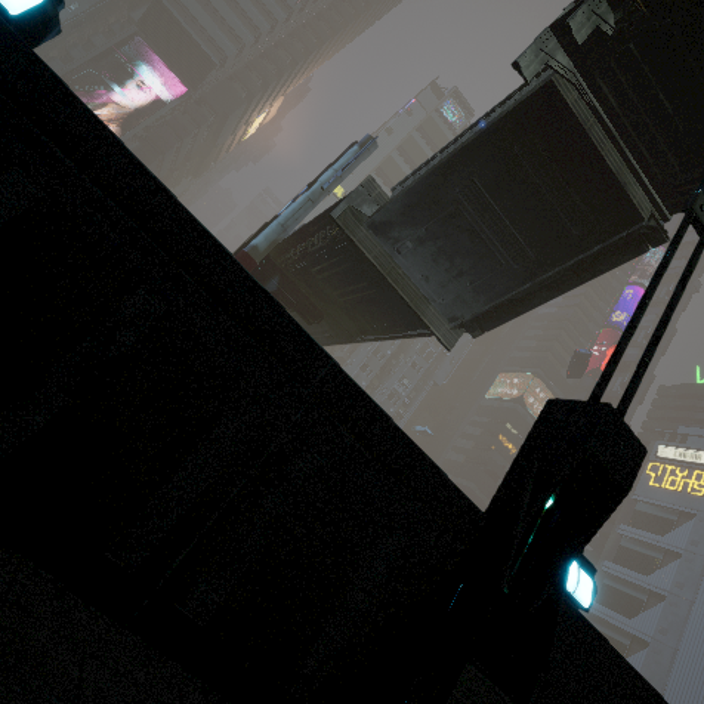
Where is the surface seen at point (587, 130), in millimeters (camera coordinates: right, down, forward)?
(5453, -5143, 10505)

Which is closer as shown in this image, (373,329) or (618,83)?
(618,83)

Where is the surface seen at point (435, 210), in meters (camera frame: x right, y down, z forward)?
(2.28, -3.90, 12.58)

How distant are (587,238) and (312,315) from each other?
35.8 ft

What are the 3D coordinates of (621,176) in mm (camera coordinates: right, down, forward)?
(6466, -4239, 11001)

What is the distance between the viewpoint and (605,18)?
28.6 ft

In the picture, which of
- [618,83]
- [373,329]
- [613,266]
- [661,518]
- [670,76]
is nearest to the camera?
[670,76]

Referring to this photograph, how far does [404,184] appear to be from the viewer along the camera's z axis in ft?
45.1

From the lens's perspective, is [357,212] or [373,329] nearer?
[357,212]

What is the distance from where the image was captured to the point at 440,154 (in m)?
13.0

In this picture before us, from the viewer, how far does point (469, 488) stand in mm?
76093

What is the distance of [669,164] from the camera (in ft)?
34.8

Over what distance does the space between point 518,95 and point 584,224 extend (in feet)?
12.1

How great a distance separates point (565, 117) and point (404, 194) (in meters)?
4.21

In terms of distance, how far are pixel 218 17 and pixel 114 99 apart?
24397 mm

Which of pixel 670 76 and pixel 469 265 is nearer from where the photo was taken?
pixel 670 76

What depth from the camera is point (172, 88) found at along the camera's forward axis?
222 ft

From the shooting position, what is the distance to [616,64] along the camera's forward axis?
378 inches

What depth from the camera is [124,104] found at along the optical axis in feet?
222

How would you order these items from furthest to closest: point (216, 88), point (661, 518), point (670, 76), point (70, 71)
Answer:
point (661, 518) > point (216, 88) > point (70, 71) > point (670, 76)

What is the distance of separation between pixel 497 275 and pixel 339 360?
63.2 metres

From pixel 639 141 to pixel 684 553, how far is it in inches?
2864

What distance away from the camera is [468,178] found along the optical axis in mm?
11824
